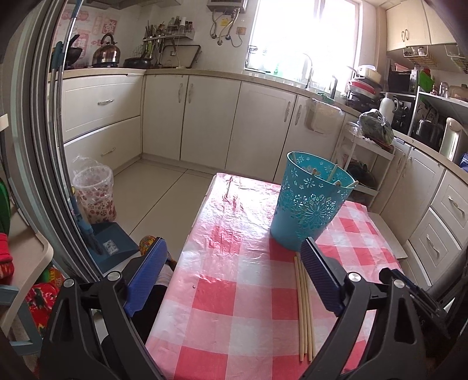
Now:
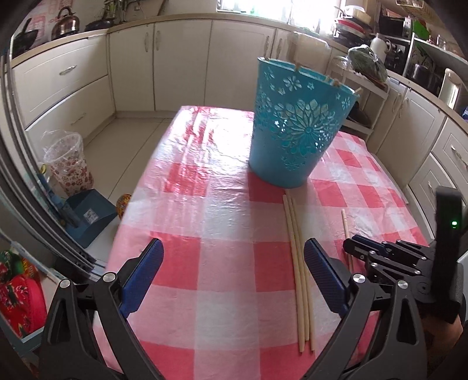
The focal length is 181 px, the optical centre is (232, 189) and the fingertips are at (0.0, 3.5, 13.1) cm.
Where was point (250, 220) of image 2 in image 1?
[270, 273]
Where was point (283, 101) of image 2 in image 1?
[301, 193]
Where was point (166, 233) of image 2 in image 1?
[211, 277]
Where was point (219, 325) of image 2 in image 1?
[246, 339]
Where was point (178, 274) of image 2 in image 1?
[220, 305]
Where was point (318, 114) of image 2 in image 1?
[324, 203]
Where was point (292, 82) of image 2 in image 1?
[309, 182]
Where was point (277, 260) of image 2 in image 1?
[287, 301]
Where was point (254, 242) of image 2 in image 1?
[272, 288]
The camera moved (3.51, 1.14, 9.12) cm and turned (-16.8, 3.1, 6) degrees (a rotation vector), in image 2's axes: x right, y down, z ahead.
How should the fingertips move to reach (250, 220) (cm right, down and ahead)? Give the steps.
Match in image 1: (270, 273)
Lens distortion: too large to triangulate
Depth ≈ 20.9 cm
Right of the camera = (x − centre x) × depth / focal length = (250 − 232) × 20.9 / 181 = 2.1 cm
Down from the camera = (y − centre y) × depth / focal length = (220 − 189) × 20.9 / 181 = 3.6 cm
From the fingertips = (right, down, depth) − fingertips = (2.1, 3.6, 20.9) − (0.0, 3.5, 13.1) = (2.1, 0.1, 7.8) cm
Between the fingers? no
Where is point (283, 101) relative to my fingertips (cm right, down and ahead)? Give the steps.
Match in image 1: (301, 193)
Lens distortion: too large to triangulate
Depth ≈ 16.7 cm
Right of the camera ≈ 5.3 cm
Down from the camera ≈ -9.3 cm
From the fingertips = (right, down, depth) − fingertips = (5.3, -9.3, 16.7) − (0.0, 3.5, 13.1) = (5.3, -12.8, 3.6) cm
Between the fingers? no
